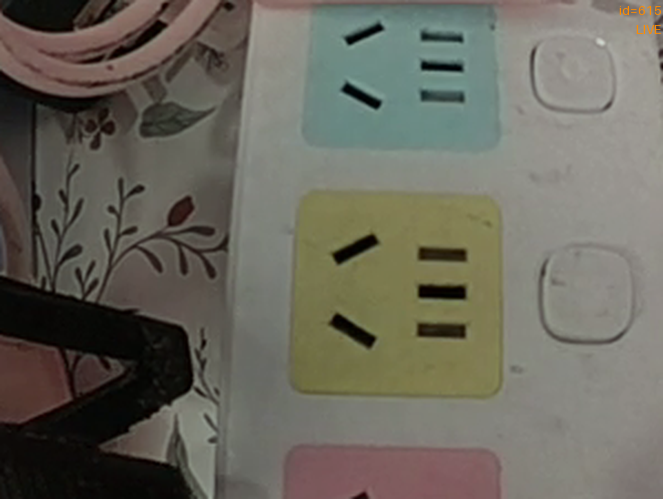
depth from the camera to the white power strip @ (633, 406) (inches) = 4.4
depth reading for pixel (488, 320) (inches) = 4.6
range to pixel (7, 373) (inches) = 7.8
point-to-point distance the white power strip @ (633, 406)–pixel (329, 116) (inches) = 2.8
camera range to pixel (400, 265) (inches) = 4.8
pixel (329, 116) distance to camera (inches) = 5.1
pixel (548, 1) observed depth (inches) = 5.1
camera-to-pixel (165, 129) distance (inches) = 9.6
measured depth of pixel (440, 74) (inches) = 5.1
